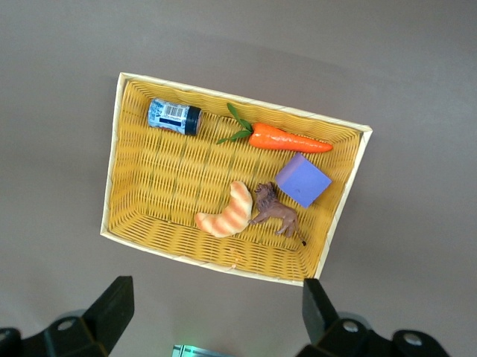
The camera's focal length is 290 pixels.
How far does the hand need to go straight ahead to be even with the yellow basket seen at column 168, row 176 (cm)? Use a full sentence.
To be level with the yellow basket seen at column 168, row 176, the gripper must still advance 36.5 cm.
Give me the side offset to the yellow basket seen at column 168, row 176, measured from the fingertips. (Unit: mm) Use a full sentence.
The lateral move that lines the hand up with the yellow basket seen at column 168, row 176 is 117 mm to the left.
